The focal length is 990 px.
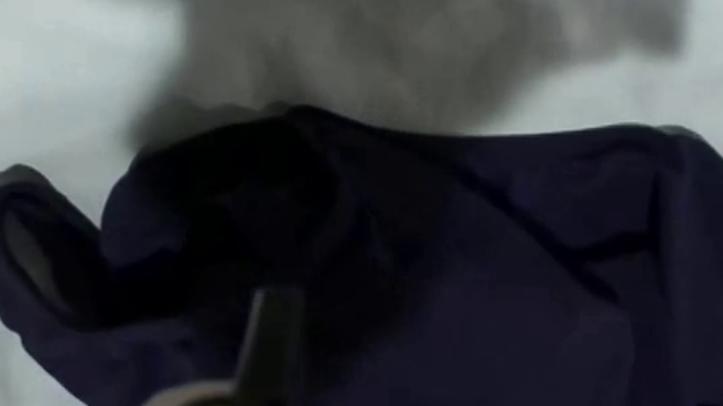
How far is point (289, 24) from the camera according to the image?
0.327m

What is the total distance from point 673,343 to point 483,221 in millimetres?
79

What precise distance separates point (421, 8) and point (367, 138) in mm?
49

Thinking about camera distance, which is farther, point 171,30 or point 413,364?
point 171,30

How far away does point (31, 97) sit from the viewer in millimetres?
323

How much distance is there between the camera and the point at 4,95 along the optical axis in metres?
0.322

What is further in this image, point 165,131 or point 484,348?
point 165,131

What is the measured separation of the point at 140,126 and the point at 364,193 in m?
0.082

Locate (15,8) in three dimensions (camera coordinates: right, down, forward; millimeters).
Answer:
(-108, -61, 316)

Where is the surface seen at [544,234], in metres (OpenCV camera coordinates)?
(0.063, 0.011, 0.336)

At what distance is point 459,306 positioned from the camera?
283 mm

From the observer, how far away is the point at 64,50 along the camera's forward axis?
1.053 feet

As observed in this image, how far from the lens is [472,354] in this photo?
0.282m

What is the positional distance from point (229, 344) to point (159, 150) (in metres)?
0.082

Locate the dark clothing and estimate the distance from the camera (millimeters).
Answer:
(456, 225), 303 millimeters

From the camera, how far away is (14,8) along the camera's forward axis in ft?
1.038

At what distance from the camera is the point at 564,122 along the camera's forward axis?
344mm

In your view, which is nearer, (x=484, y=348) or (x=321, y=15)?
(x=484, y=348)
